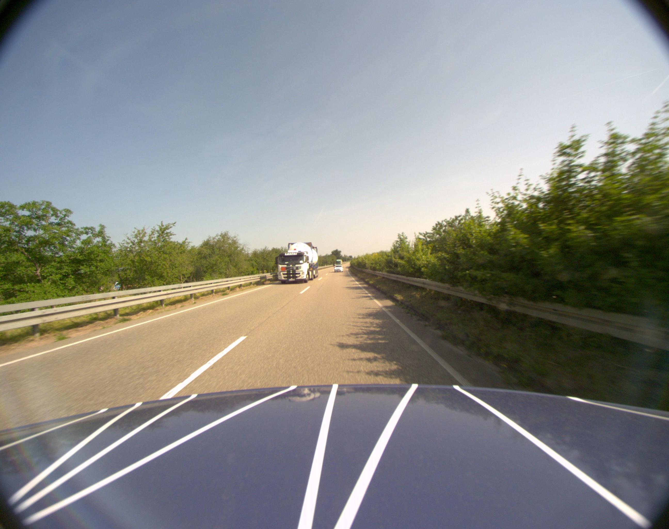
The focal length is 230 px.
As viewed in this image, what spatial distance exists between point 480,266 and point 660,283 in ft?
9.65

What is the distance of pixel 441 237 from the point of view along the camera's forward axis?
37479 mm

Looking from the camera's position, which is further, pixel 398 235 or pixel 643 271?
pixel 398 235

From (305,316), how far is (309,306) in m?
1.83

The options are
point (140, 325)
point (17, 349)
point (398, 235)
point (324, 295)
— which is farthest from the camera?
point (398, 235)

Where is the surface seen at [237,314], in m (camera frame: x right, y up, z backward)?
(-3.48, -1.68, -8.28)

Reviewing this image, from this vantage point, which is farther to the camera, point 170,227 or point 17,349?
point 170,227

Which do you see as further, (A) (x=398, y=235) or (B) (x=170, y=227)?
(B) (x=170, y=227)

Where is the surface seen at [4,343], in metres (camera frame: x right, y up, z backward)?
(-7.39, -1.71, -5.24)

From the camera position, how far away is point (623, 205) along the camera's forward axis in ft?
9.50

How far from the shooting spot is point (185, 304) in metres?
11.3

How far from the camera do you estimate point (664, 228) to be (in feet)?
7.32

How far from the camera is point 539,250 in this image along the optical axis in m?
3.19

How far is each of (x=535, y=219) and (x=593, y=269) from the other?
1646mm

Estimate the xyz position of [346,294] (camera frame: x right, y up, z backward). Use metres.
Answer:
(0.58, -1.52, -12.90)

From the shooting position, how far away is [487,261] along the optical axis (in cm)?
497

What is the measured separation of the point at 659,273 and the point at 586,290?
59cm

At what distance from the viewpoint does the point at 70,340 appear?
19.9 ft

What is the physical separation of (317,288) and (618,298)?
15.1 meters

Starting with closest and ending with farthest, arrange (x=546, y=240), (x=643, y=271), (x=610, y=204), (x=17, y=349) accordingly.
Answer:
(x=643, y=271) < (x=610, y=204) < (x=546, y=240) < (x=17, y=349)

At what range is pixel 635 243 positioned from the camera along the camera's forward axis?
2.41m

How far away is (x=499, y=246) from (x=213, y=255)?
5260cm

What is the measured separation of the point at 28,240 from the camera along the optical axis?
2649 centimetres
